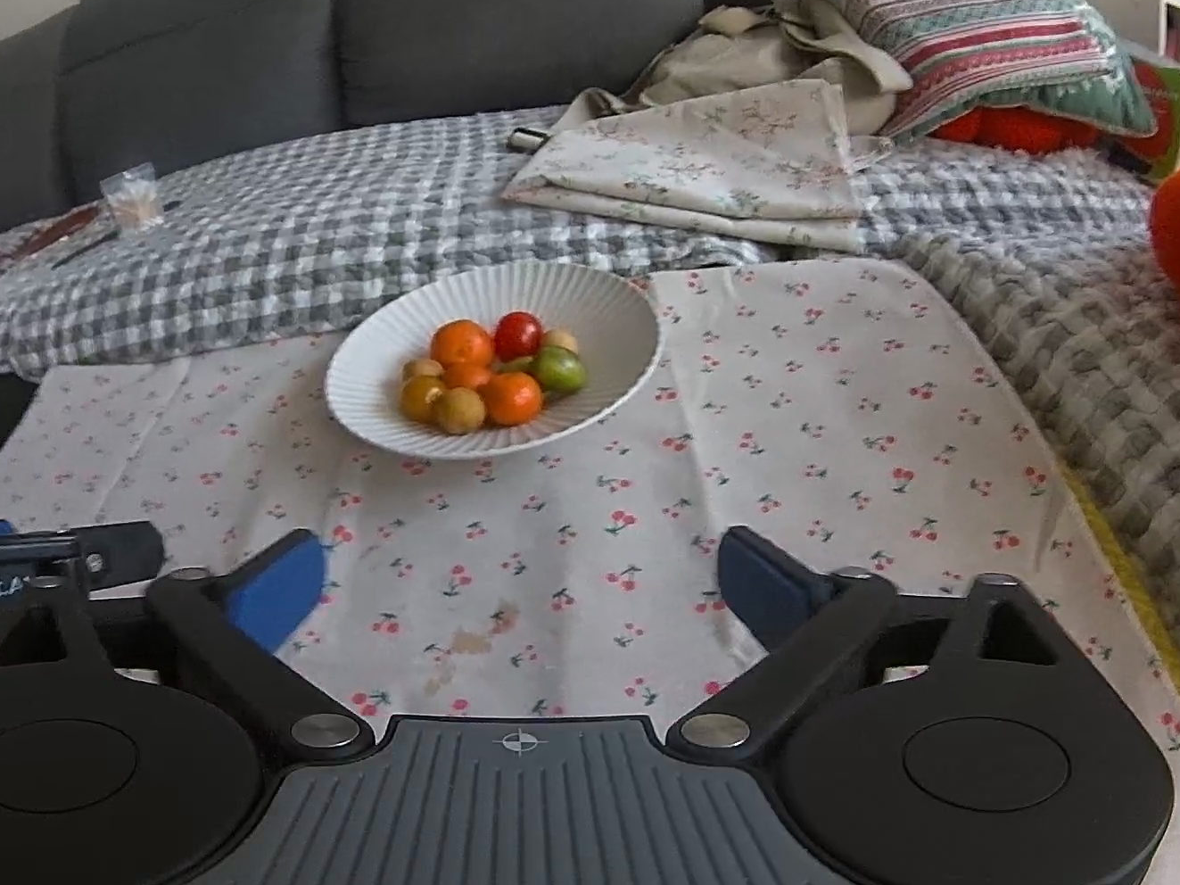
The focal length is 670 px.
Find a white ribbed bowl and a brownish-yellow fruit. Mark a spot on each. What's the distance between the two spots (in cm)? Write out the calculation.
White ribbed bowl: pixel (612, 320), depth ≈ 44.1 cm
Brownish-yellow fruit: pixel (458, 409), depth ≈ 37.5 cm
Gap across the image ≈ 11.1 cm
Depth gap = 44.1 − 37.5 = 6.6 cm
Straight-line distance = √(gap across the image² + depth gap²) = √(11.1² + 6.6²) = 12.9 cm
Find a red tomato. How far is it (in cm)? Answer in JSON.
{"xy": [518, 333], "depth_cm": 43.8}
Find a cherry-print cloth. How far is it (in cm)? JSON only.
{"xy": [821, 405], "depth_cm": 37.3}
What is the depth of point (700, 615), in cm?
28.0
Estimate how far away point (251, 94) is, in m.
0.953
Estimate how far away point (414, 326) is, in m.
0.483
